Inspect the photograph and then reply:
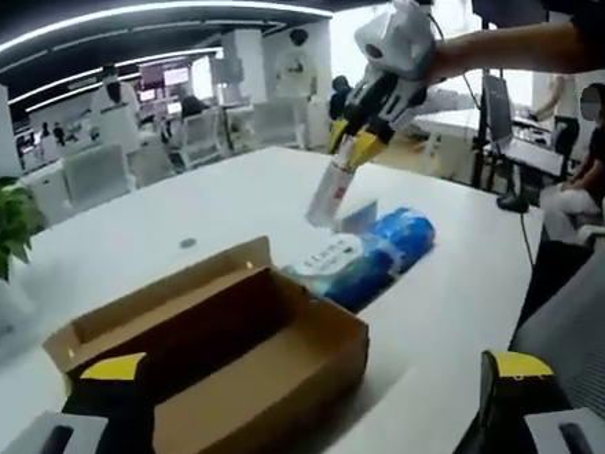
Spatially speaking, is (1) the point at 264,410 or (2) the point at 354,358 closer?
(1) the point at 264,410

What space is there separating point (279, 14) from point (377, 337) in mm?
6536

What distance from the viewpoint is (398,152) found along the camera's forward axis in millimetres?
3945

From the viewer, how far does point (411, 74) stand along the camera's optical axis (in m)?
0.265

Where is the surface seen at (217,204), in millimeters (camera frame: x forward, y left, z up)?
(781, 233, 63)

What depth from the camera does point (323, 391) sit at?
23.7 cm

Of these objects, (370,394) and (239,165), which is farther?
(239,165)

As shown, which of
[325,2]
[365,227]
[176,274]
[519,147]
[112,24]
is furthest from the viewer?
[325,2]

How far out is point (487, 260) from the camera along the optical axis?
1.509ft

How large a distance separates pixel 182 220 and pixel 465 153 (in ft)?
8.670

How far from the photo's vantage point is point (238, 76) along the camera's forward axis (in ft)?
11.663

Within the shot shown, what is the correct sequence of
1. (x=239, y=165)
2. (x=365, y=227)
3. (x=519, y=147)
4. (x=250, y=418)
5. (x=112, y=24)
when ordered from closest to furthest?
(x=250, y=418) → (x=365, y=227) → (x=519, y=147) → (x=239, y=165) → (x=112, y=24)

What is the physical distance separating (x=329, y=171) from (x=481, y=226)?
17.18 inches

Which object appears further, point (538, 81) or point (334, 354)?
point (538, 81)

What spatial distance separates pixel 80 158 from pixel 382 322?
6.328 ft

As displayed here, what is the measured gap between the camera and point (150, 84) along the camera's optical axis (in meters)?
2.767

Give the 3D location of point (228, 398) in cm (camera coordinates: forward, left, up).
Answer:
(28.1, 8.4, -19.2)

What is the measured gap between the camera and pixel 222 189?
89.3cm

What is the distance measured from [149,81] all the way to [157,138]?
0.762 meters

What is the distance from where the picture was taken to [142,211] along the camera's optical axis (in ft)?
2.628

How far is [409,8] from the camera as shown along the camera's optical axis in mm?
219

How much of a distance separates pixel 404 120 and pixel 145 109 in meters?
3.785

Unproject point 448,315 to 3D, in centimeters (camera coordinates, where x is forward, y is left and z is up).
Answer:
(36.3, -20.7, -12.6)
